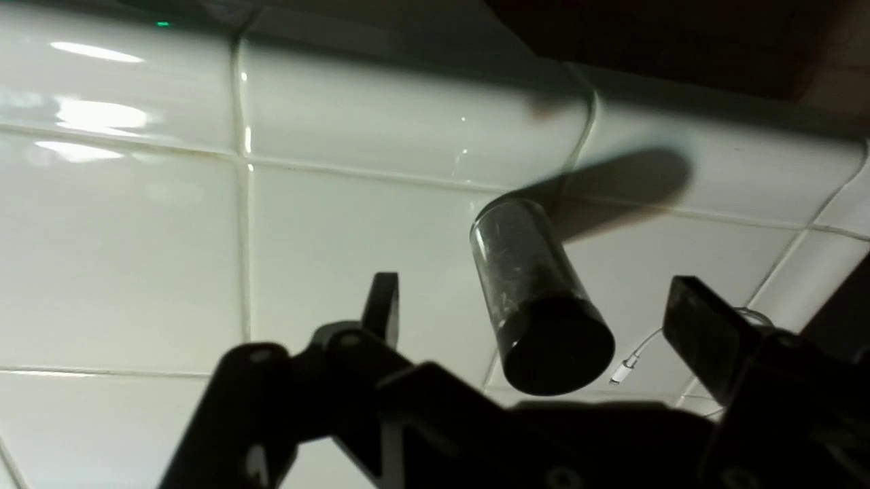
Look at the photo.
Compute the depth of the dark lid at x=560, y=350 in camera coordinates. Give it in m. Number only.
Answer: 0.193
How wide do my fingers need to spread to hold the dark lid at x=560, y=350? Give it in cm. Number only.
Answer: 4.3
